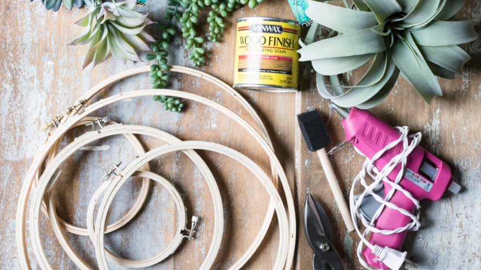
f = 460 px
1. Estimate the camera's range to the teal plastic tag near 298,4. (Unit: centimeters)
Approximately 49.5 cm.
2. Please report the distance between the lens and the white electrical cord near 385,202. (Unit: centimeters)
47.1 cm from the camera.
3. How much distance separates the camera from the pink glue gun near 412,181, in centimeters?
The camera is 47.1 cm from the pink glue gun near 412,181.
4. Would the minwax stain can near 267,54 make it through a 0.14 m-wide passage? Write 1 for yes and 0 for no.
1
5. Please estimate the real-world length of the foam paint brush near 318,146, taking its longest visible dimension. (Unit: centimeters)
Around 13.8 cm, longest side.
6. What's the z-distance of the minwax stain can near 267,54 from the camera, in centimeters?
About 47.1 cm from the camera.
